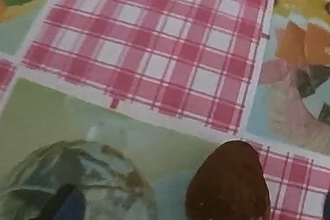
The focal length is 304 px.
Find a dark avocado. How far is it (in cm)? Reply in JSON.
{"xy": [227, 193], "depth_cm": 10.9}
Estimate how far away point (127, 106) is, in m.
0.143
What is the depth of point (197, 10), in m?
0.172
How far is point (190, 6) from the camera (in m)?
0.172
